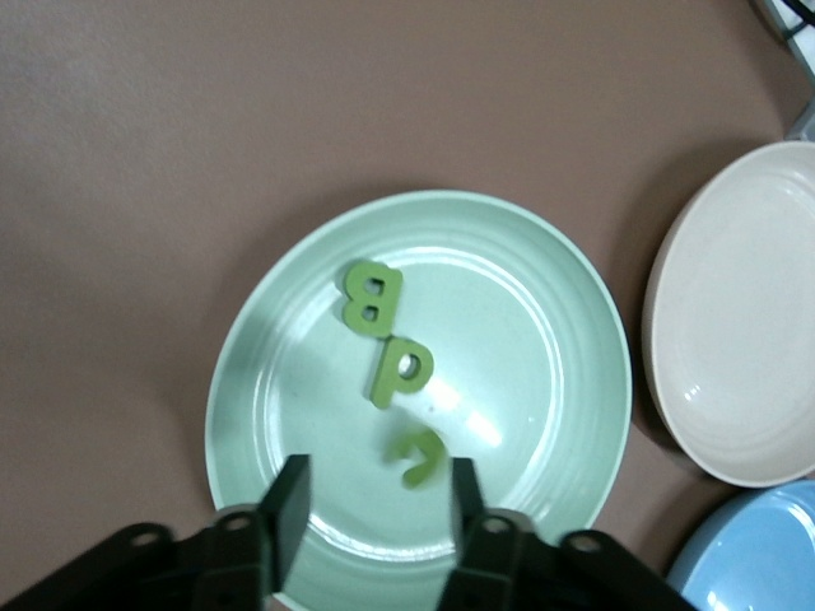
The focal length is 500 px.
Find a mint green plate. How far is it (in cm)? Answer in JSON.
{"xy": [562, 332], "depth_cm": 24.8}
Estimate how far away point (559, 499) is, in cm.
25.2
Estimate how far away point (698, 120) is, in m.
0.278
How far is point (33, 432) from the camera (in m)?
0.187
